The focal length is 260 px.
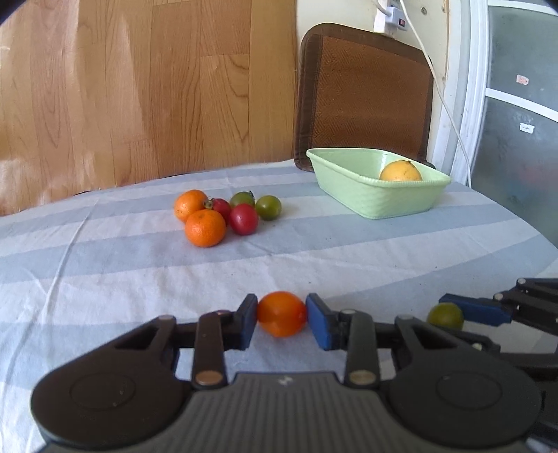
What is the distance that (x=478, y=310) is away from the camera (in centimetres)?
13.5

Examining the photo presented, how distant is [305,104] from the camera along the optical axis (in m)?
0.45

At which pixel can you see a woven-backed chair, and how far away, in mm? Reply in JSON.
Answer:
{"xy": [366, 94], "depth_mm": 473}

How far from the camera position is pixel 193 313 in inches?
6.65

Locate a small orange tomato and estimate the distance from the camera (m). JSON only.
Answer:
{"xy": [281, 314], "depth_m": 0.144}

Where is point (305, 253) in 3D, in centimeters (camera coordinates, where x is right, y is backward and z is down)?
(1.8, -23.6, 1.3)

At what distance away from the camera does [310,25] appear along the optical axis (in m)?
0.38

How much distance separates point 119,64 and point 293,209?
15.97 inches

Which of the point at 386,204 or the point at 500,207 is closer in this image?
the point at 386,204

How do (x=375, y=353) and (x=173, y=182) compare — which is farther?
(x=173, y=182)

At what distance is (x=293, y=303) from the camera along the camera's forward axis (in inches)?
5.82

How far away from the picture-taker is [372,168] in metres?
0.43

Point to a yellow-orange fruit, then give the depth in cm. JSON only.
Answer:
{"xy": [400, 171], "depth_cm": 31.5}

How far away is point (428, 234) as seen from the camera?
0.28m

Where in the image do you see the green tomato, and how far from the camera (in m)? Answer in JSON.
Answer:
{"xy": [445, 315], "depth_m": 0.138}

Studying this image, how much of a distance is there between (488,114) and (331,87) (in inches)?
16.66

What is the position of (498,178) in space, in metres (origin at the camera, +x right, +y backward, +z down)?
(0.535, -0.478, -0.154)

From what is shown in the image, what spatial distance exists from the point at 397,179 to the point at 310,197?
0.12 m

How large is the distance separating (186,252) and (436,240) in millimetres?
268

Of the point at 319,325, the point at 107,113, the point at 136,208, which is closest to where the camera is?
the point at 319,325

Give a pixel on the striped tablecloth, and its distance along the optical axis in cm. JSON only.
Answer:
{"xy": [140, 279], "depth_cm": 19.2}

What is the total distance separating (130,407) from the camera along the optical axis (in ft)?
0.14

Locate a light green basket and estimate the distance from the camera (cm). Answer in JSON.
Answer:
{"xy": [391, 200], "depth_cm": 28.0}
